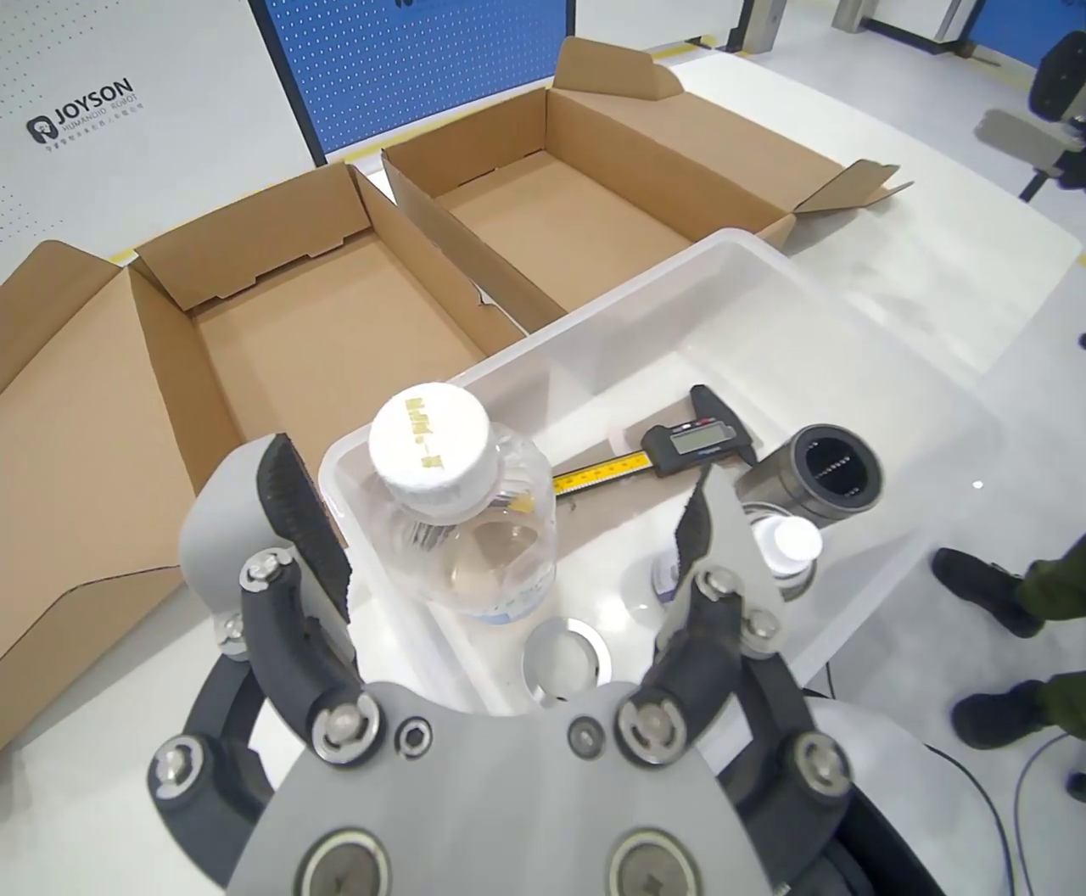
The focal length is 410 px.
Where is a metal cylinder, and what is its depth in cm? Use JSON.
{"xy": [804, 467], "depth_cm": 20.8}
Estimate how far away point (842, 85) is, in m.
2.392
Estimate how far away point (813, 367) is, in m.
0.264
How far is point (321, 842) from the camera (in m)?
0.047
